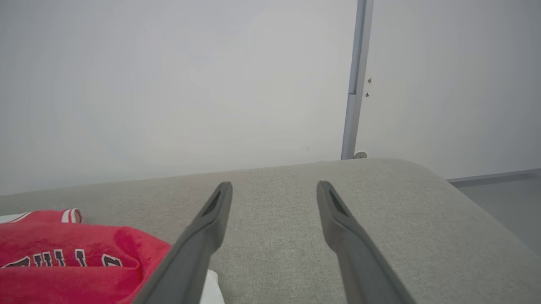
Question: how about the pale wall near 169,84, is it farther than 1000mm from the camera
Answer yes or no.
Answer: No

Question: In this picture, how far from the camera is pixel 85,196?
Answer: About 397mm

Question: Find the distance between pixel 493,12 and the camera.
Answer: About 521mm

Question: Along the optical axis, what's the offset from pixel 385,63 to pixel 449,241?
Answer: About -296mm

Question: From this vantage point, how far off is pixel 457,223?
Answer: About 278mm

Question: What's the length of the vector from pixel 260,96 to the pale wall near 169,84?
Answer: About 216mm

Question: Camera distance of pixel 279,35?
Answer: About 466mm

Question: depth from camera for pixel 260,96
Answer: About 524mm

